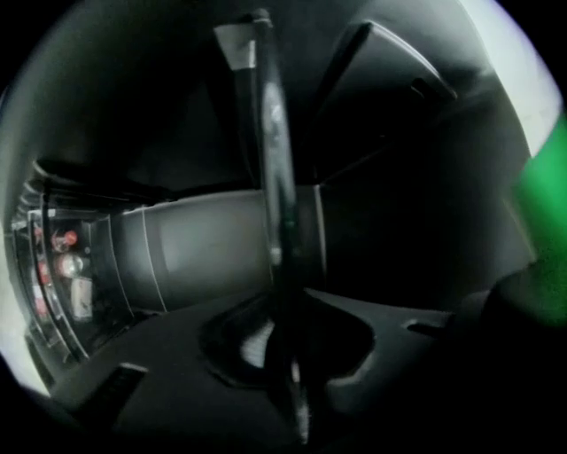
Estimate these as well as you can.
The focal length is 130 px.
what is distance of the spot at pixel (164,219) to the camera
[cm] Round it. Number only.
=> 22
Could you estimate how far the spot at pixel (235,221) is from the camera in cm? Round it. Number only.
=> 24
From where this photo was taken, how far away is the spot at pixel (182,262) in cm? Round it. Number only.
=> 23
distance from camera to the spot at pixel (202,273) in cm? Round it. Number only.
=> 23
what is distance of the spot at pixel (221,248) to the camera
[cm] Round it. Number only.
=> 24
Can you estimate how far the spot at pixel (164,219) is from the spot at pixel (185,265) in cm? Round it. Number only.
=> 10
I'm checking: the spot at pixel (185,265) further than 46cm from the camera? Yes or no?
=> no
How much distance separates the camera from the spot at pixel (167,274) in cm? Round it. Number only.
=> 22
